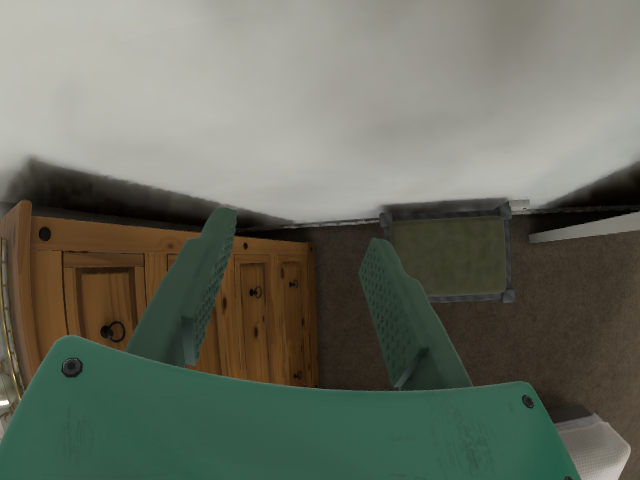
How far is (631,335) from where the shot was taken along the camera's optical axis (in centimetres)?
84.4

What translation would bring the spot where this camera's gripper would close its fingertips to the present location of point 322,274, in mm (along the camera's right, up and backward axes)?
(22, -174, -1304)

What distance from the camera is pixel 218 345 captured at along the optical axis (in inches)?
29.50

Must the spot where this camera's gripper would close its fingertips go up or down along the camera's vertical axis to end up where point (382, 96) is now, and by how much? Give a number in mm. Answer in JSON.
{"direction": "up", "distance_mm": 155}

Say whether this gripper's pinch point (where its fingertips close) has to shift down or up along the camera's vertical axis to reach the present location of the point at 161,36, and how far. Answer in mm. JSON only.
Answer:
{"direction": "up", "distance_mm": 157}

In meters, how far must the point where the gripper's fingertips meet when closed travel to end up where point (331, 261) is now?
1.298

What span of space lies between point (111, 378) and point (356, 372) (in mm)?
1493

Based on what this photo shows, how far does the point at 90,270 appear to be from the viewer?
16.52 inches

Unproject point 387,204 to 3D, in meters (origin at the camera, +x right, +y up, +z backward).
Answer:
(0.229, 0.121, -0.970)

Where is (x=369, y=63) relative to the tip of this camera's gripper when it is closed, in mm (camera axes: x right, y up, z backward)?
(54, 158, -83)

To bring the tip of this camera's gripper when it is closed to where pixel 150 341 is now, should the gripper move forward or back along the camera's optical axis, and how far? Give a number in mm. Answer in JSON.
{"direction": "back", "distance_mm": 90}

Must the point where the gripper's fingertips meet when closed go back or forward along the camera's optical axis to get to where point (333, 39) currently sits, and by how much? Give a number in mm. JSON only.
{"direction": "forward", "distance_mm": 50}

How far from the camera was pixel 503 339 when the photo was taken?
1.129 meters

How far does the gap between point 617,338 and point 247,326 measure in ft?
5.856

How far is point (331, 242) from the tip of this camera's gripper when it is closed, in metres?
1.298

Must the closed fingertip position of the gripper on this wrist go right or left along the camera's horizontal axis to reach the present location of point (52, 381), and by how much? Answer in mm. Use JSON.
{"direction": "left", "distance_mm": 33}

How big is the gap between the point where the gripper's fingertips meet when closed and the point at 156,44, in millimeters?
200

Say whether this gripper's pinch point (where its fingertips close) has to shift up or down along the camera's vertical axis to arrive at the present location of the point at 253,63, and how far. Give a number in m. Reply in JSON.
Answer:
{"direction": "up", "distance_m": 0.155}

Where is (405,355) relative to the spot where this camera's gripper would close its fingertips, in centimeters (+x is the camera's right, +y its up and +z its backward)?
(3.7, -3.9, 6.0)

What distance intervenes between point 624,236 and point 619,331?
490 mm
